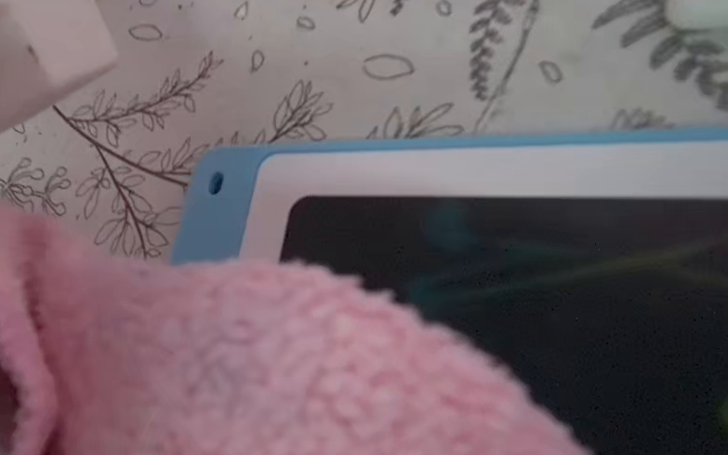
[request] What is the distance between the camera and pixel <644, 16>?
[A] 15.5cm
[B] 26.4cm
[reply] A
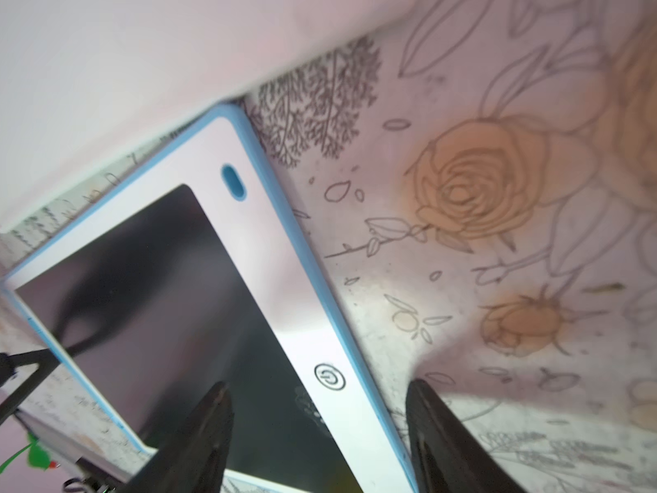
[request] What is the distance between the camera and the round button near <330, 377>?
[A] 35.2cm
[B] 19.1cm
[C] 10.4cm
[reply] C
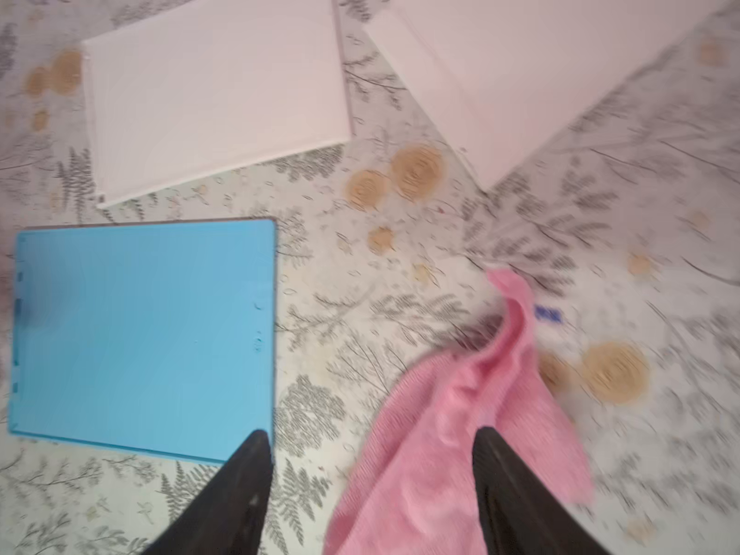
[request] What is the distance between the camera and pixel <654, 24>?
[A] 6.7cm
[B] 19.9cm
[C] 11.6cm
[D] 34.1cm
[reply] B
